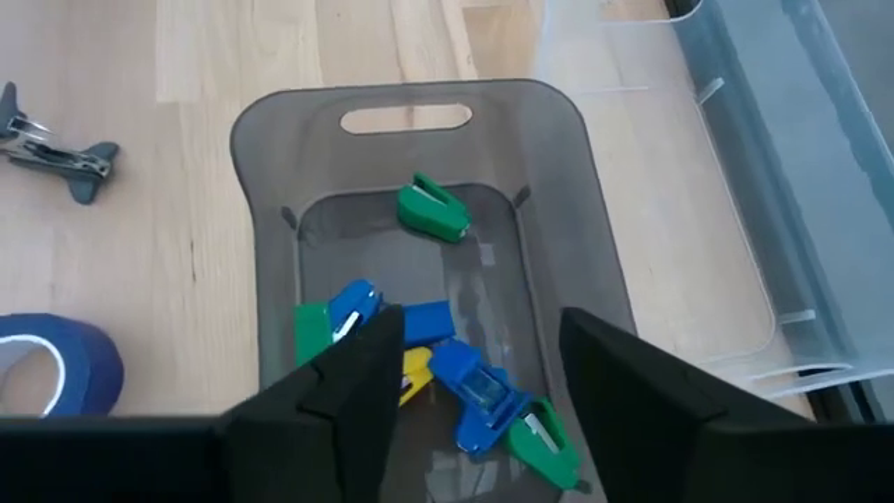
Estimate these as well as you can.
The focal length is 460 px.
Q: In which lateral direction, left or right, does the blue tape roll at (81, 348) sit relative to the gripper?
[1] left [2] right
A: 1
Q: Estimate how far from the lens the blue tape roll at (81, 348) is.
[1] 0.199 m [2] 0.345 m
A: 1
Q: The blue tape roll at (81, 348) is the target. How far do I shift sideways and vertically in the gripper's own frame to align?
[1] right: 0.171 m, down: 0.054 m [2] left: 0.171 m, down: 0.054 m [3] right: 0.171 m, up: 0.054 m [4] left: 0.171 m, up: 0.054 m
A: 2
